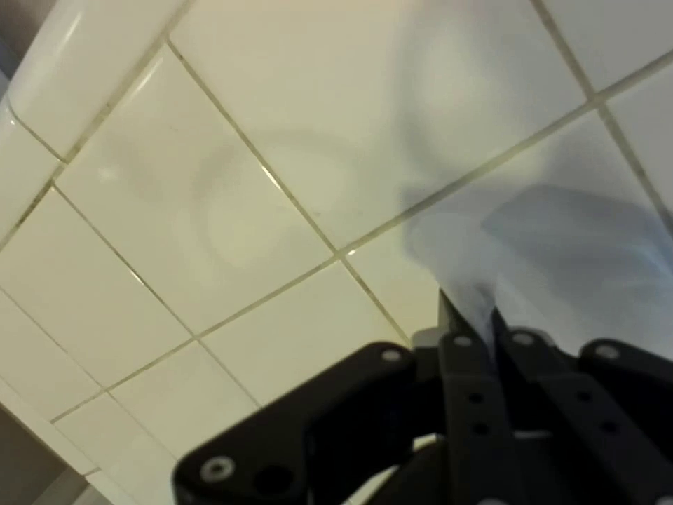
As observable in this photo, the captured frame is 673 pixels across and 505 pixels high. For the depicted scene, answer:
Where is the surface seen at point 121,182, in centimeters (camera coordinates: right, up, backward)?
(-9.9, 3.3, -24.6)

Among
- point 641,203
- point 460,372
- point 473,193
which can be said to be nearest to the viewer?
point 460,372

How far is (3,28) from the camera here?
1487mm

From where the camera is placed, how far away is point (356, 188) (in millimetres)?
197

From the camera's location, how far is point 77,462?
17.18 inches

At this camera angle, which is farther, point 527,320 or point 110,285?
point 110,285

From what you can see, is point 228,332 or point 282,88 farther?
point 228,332

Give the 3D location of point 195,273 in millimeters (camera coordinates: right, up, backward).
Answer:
(-69, -10, -258)

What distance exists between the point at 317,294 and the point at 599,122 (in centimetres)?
13.4

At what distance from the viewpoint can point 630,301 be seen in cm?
17.5

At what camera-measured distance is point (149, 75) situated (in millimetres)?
208

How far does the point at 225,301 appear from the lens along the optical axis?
26.1cm

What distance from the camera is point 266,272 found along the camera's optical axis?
9.41 inches

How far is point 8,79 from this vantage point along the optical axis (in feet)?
4.794

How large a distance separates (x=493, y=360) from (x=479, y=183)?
75 millimetres

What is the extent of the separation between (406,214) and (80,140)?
0.154 meters

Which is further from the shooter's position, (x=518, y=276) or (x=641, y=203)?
(x=518, y=276)

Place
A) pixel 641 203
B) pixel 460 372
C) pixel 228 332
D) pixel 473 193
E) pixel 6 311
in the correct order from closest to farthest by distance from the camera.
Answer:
pixel 460 372 → pixel 641 203 → pixel 473 193 → pixel 228 332 → pixel 6 311

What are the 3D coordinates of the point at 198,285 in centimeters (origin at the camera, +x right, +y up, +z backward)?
(-6.9, -1.7, -26.3)

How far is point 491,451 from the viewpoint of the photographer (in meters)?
0.080

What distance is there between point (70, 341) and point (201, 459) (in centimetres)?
28.9

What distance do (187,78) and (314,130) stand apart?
54 millimetres

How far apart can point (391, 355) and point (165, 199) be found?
160 mm
